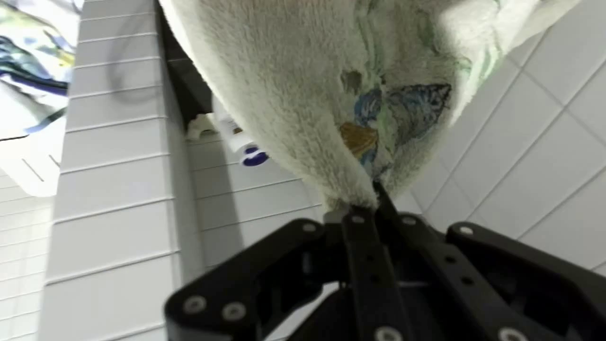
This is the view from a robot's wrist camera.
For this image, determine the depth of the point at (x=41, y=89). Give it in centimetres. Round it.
Around 86 centimetres.

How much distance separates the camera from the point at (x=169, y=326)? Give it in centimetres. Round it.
Maybe 8 centimetres.

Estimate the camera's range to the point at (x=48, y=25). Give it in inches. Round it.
Looks like 34 inches.

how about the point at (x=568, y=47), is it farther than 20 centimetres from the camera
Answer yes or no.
Yes.

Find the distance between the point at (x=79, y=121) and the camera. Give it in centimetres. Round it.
51 centimetres, roughly.

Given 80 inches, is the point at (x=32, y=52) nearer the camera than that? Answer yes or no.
Yes.

